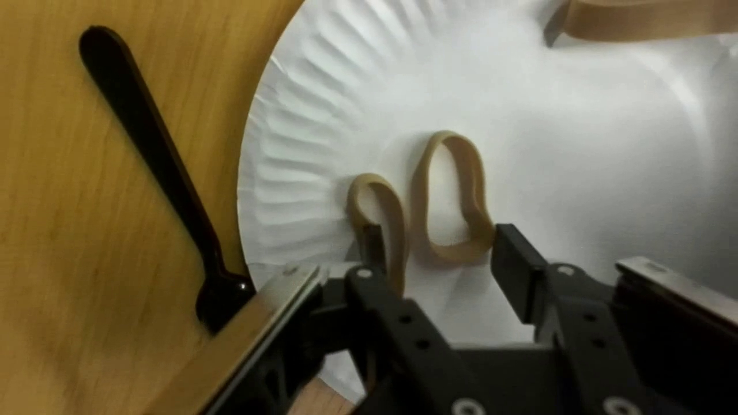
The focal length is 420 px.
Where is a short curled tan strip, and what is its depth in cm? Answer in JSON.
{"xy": [462, 252], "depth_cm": 17.8}
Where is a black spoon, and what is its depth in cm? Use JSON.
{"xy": [226, 291], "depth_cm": 17.6}
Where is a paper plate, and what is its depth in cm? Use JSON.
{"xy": [598, 121], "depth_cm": 16.3}
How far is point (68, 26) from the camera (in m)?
0.151
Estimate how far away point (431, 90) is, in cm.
15.8
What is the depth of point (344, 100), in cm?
15.7
